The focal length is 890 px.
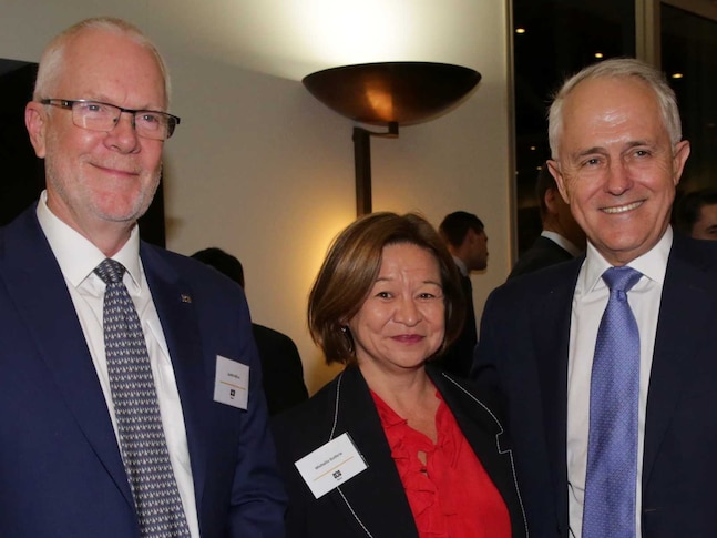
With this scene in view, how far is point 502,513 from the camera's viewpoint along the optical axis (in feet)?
6.64

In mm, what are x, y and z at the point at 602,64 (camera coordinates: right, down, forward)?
(555, -464, 2021)

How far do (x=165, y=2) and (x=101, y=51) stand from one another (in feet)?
8.35

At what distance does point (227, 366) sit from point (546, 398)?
731mm

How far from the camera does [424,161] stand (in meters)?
5.55

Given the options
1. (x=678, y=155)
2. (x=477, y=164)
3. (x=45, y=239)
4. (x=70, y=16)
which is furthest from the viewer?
(x=477, y=164)

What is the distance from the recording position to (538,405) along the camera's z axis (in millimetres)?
2047

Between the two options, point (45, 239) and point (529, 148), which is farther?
point (529, 148)

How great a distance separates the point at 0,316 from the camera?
1.57 metres

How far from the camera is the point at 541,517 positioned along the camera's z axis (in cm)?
200

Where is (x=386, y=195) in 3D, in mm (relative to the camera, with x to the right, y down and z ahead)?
(165, -437, 5294)

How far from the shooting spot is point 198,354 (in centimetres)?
179

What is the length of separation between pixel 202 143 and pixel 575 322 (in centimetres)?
262

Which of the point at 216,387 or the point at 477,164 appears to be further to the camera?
the point at 477,164

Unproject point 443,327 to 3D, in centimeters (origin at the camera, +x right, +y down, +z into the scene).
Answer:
(21, 14, 218)

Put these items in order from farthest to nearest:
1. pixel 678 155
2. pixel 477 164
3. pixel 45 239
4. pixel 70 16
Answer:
1. pixel 477 164
2. pixel 70 16
3. pixel 678 155
4. pixel 45 239

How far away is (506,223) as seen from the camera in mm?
6201

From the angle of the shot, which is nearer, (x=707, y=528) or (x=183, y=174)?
(x=707, y=528)

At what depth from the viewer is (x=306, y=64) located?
478cm

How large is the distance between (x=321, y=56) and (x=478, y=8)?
1.62 meters

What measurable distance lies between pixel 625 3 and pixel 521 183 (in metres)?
2.26

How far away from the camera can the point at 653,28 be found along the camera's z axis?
7.51m

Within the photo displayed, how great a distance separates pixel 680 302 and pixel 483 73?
4386 millimetres
